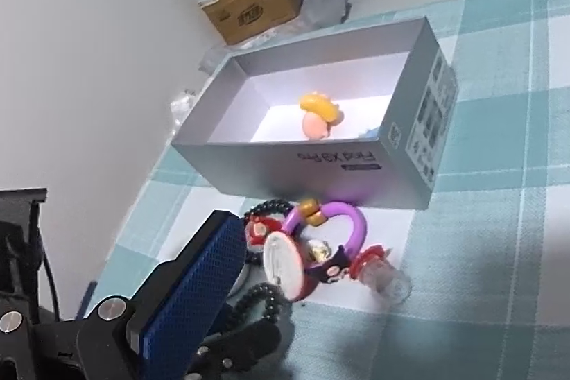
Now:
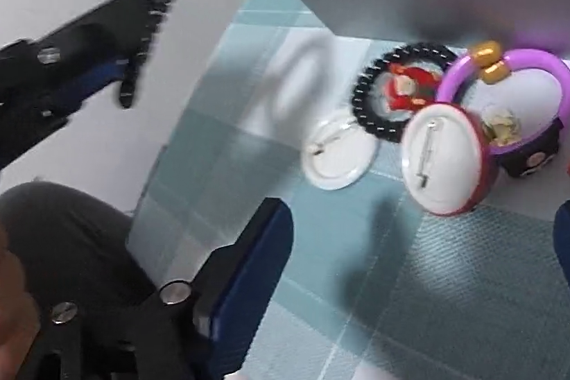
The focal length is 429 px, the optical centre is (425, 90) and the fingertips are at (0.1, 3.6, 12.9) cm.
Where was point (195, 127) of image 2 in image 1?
[123, 258]
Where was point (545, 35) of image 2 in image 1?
[347, 192]
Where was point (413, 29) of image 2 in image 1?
[269, 190]
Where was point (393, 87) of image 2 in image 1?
[252, 231]
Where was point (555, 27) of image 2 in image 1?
[346, 188]
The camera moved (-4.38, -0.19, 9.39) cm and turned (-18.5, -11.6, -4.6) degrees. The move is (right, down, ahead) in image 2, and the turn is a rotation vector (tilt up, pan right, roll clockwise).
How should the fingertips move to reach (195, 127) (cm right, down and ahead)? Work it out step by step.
Match in image 1: (123, 258)
Lens distortion: too large to triangulate
Depth ≈ 26.0 cm
Right of the camera ≈ -15.6 cm
Down from the camera ≈ 2.5 cm
Offset = (right, down, depth) - fingertips = (-15.6, 2.5, 26.0) - (0.1, 3.6, 12.9) = (-15.7, -1.1, 13.1) cm
Between the fingers? no
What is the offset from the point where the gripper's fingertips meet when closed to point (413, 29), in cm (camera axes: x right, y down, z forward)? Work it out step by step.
Match in image 1: (269, 190)
Lens distortion: too large to triangulate
Depth ≈ 19.6 cm
Right of the camera = (x - centre x) · depth / focal length = (413 - 425) · 19.6 / 429 = -0.5 cm
Down from the camera = (y - centre y) · depth / focal length = (29 - 90) · 19.6 / 429 = -2.8 cm
Offset = (right, down, depth) - fingertips = (-0.5, -2.8, 19.6) - (0.1, 3.6, 12.9) = (-0.6, -6.4, 6.7) cm
Between the fingers? no
